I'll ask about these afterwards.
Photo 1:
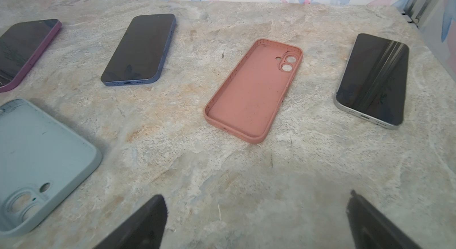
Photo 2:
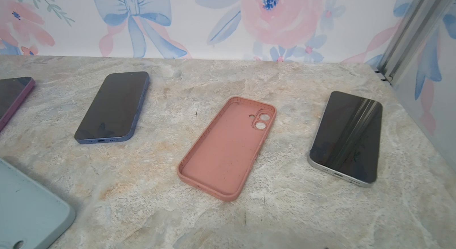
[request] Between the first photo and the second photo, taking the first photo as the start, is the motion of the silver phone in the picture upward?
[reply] no
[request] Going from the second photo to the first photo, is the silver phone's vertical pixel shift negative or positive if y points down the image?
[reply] negative
